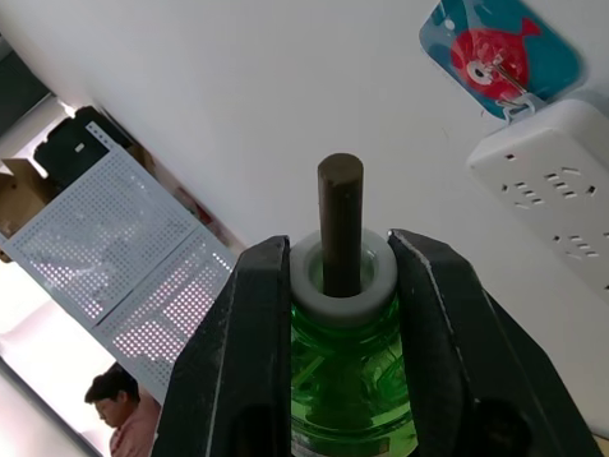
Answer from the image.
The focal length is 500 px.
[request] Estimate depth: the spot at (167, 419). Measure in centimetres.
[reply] Its depth is about 6.2 cm.
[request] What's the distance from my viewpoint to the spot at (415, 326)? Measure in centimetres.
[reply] The depth is 8.2 cm.
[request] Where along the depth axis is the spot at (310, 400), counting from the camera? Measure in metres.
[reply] The spot at (310, 400) sits about 0.097 m away.
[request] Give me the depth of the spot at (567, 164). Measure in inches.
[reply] Around 8.3 in.
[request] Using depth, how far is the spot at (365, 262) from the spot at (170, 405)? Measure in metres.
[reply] It's about 0.044 m.
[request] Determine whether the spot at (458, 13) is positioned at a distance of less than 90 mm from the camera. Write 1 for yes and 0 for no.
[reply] 0
